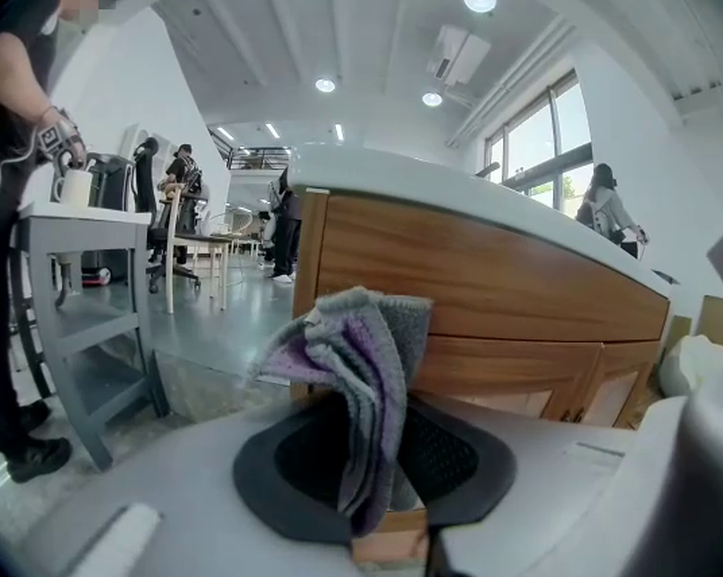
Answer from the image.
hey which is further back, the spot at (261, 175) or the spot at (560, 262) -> The spot at (261, 175), by depth.
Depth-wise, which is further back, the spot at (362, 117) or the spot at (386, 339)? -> That's the spot at (362, 117).
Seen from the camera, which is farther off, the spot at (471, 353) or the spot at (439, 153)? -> I think the spot at (439, 153).
